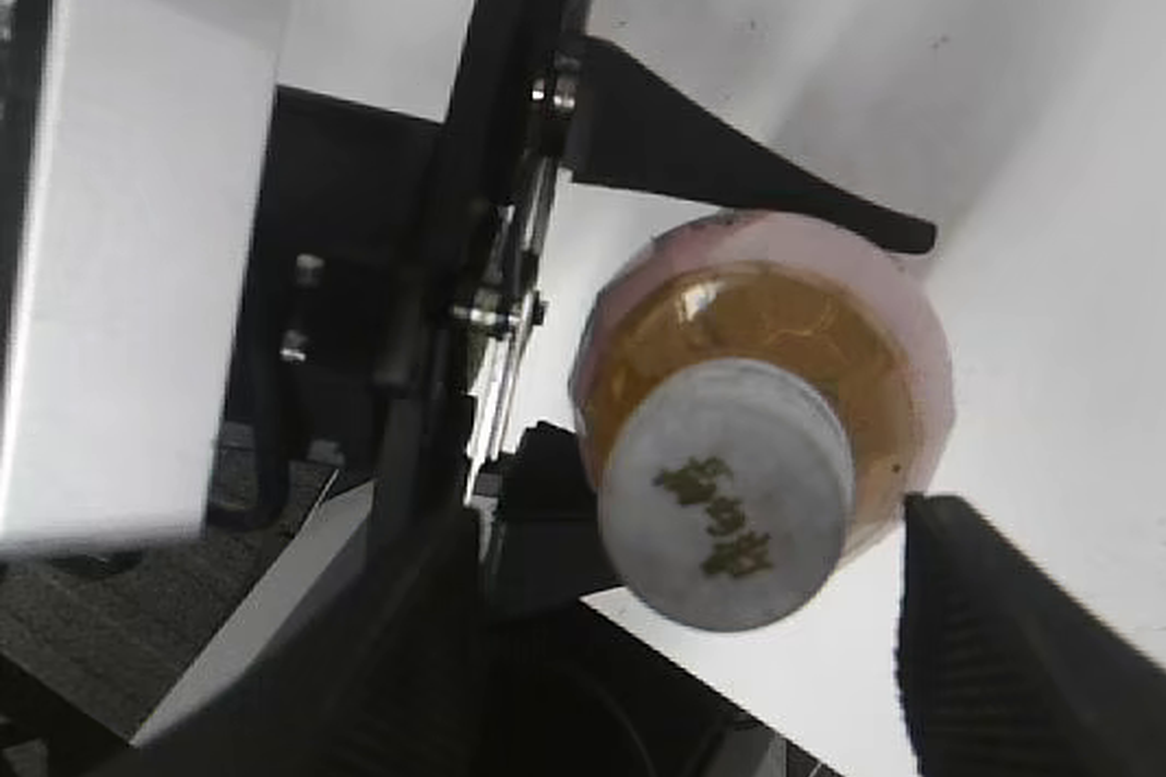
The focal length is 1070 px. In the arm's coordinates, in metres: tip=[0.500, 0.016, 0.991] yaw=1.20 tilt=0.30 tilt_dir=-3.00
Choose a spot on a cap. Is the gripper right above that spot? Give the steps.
Cap: pixel (721, 494)
Where the gripper would land: (694, 581)
Error right in the picture ≈ 0.003 m
Error up in the picture ≈ 0.010 m
Picture right, in the arm's axes = (cos(yaw), sin(yaw)) = (cos(1.20), sin(1.20)) = (0.362, 0.932)
Picture up, in the arm's axes = (-sin(yaw), cos(yaw)) = (-0.932, 0.362)
Move = error right × picture right + error up × picture up = 0.003 × (0.362, 0.932) + 0.010 × (-0.932, 0.362) = (-0.008, 0.006) m
Target = tip + move = (0.500, 0.016) + (-0.008, 0.006) = (0.492, 0.022) m
Distance to move = √((-0.008)² + 0.006²) = 0.010 m
Lined up (within 0.02 m)? 0.010 < 0.02, so yes
